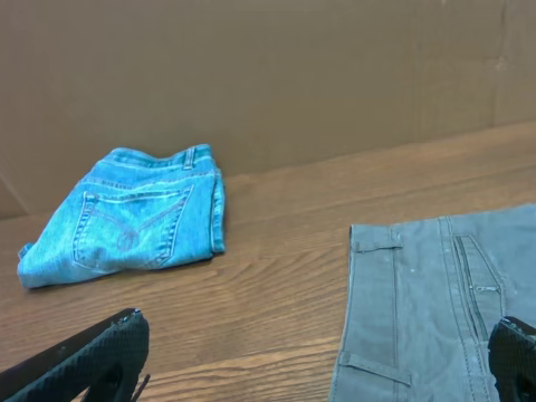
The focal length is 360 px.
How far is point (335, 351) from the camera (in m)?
0.289
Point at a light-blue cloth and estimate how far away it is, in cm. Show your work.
Pixel: (137, 218)
Edges: (48, 223), (224, 195)
Size in pixels = √((224 − 48)² + (223 − 195)²) = 178 px
Actual size ≈ 21.8 cm
Distance = focal length × actual size ÷ size in pixels = 360 × 21.8 ÷ 178 = 44.1 cm
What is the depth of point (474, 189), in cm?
47.0
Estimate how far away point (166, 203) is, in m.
0.458
